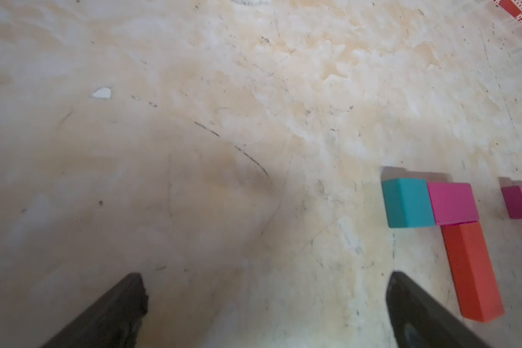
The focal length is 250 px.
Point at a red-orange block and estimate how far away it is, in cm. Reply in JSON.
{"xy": [469, 259], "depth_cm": 18.0}
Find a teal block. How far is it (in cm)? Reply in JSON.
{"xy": [408, 208], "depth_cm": 16.4}
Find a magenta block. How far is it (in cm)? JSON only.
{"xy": [451, 196], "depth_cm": 19.1}
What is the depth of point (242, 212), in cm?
12.8
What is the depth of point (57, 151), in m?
0.099
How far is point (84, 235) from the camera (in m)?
0.096
